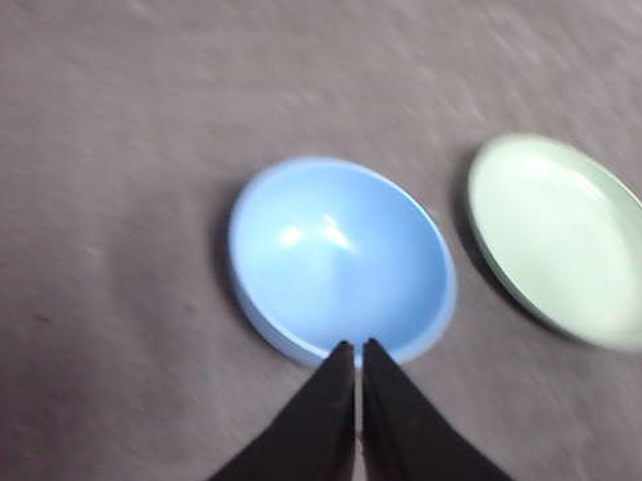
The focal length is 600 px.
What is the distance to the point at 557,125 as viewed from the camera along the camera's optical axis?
59.7 cm

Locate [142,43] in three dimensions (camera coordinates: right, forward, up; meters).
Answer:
(-0.131, 0.451, 0.146)

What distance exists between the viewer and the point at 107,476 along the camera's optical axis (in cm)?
29.5

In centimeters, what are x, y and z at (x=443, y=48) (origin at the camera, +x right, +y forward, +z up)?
(12.3, 59.7, 19.5)

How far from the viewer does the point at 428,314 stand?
0.36 m

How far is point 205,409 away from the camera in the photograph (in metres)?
0.33

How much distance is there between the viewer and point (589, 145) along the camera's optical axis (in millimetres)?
599

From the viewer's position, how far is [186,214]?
388 millimetres

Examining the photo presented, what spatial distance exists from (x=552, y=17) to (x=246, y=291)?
604mm

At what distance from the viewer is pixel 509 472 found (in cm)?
37.1

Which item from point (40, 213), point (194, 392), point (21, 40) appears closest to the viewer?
point (194, 392)

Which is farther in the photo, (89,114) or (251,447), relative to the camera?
(89,114)

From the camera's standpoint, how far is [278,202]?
372 millimetres

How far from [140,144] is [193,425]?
0.19 metres

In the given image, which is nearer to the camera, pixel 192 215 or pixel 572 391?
pixel 192 215

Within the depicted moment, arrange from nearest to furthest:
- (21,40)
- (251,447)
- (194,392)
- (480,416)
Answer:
(251,447)
(194,392)
(480,416)
(21,40)

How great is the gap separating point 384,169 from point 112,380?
0.25 metres

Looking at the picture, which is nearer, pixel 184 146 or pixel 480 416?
pixel 480 416

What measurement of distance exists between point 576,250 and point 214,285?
0.31 metres

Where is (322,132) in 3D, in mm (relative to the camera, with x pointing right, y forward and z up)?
(1, 469, 85)

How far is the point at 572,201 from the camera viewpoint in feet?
1.74

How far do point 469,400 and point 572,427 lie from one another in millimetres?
79
